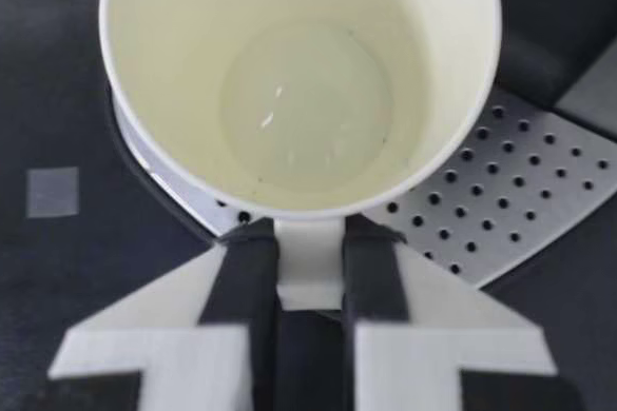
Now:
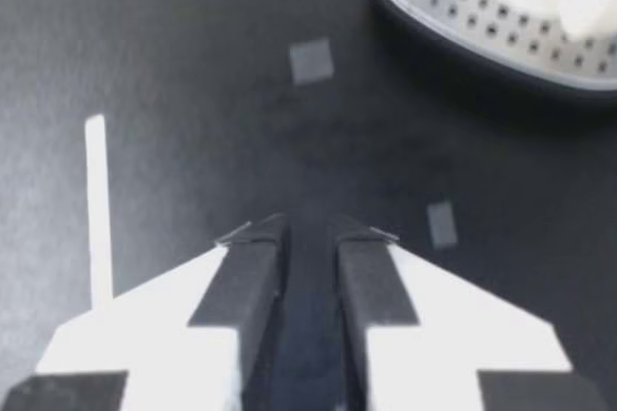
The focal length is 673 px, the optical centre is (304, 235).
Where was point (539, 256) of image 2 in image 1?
out of view
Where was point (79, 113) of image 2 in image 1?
out of view
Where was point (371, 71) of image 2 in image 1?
[122, 218]
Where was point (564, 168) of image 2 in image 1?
[329, 377]
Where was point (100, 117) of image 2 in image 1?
out of view
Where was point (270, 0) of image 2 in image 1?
[13, 104]
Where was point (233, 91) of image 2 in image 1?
out of view
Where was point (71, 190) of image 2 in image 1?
out of view
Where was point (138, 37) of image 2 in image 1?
out of view
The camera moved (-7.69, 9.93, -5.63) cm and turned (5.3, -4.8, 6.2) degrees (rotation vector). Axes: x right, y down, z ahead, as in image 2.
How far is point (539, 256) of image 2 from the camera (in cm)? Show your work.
Match in image 1: out of view, so can't triangulate
Depth by eye ≈ 28.2 cm
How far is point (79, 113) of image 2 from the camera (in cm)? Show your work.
Match in image 1: out of view, so can't triangulate
Depth by eye ≈ 32.5 cm
